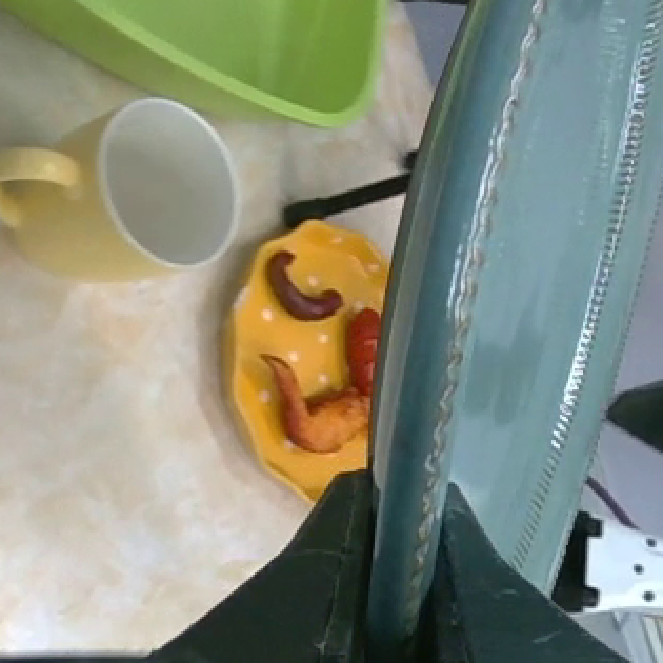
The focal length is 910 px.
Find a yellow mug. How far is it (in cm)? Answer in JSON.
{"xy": [116, 226], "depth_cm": 40.2}
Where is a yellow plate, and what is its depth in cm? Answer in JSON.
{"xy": [339, 264], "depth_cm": 64.5}
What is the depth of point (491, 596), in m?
0.094
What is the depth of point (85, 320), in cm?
50.1
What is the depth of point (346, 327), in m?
0.648
